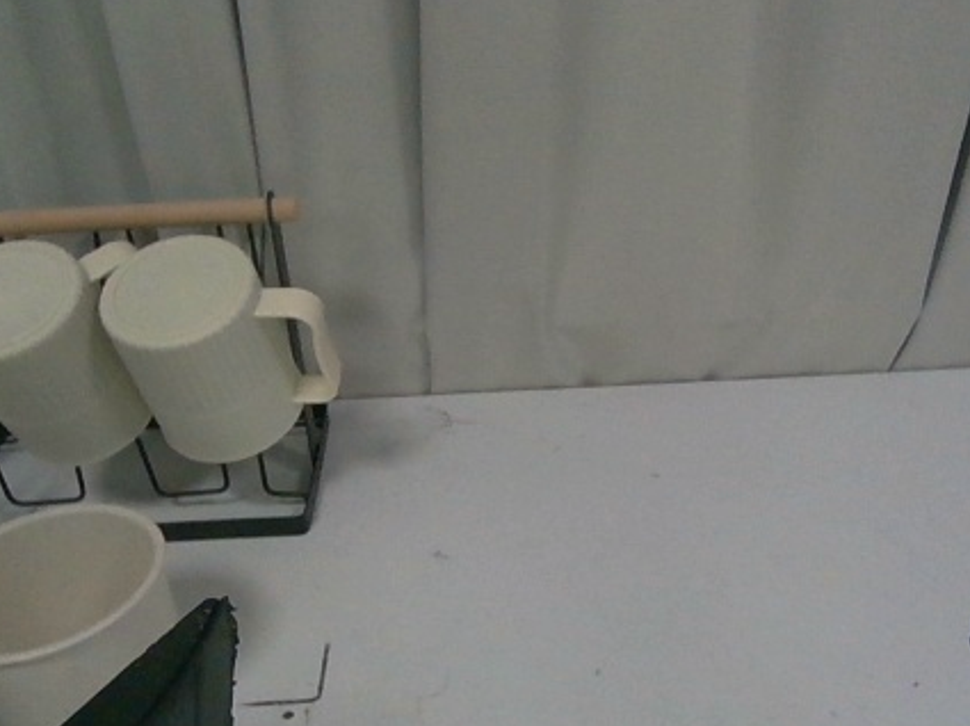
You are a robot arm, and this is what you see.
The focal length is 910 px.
The gap from the gripper tips to the cup seen at (10, 318) is around 40.2 cm.
